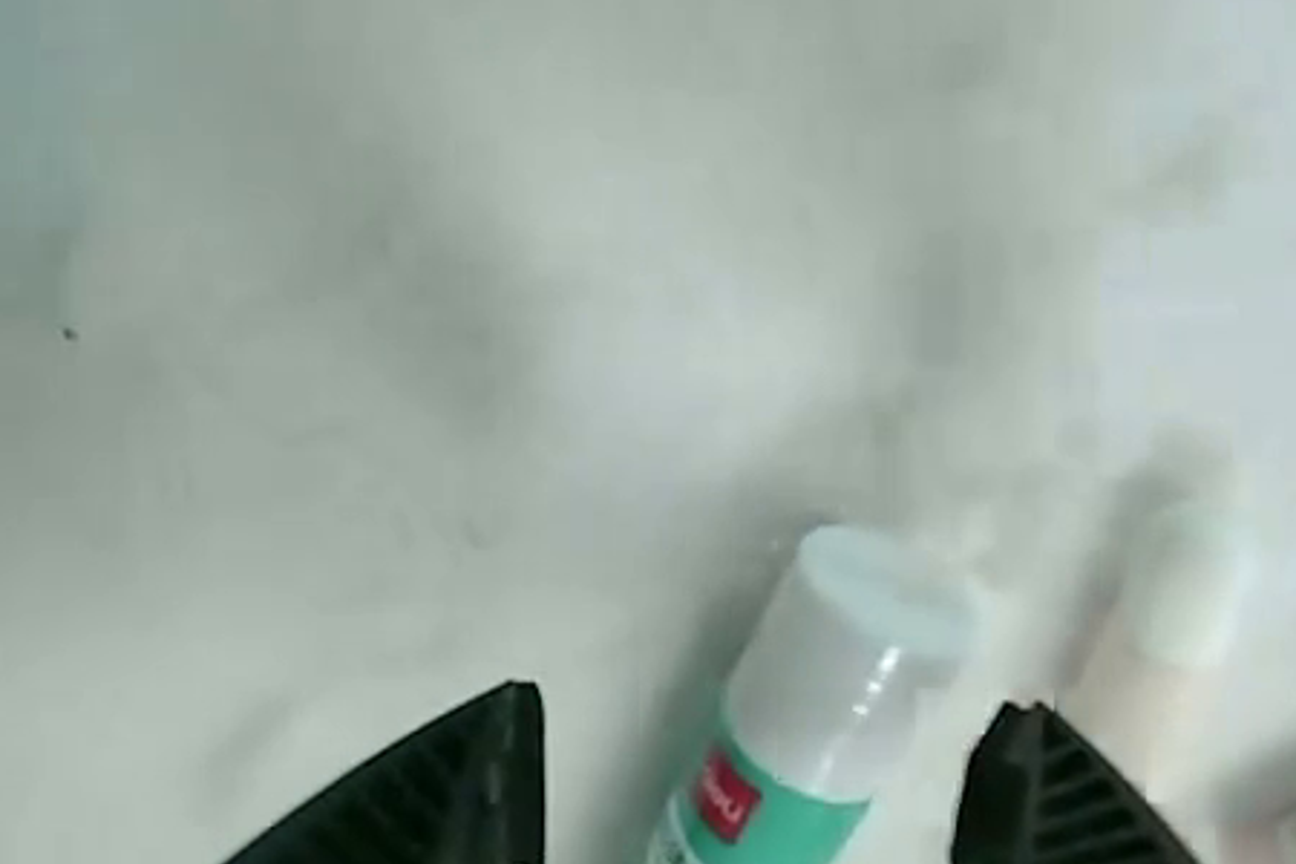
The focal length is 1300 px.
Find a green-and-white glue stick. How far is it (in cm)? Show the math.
Position in the image: (781, 781)
Edges: (690, 778), (840, 857)
Size in the image = sqrt((840 - 690)**2 + (857 - 778)**2) = 170 px
Actual size ~ 1.9 cm
Distance = focal length * actual size / size in the image = 1300 * 1.9 / 170 = 14.5 cm
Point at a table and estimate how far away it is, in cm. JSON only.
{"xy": [252, 292], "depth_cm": 14.3}
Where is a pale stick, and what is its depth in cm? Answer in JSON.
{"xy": [1170, 594], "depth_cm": 15.0}
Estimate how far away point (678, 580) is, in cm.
15.7
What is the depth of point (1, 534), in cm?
16.7
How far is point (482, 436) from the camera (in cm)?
14.9
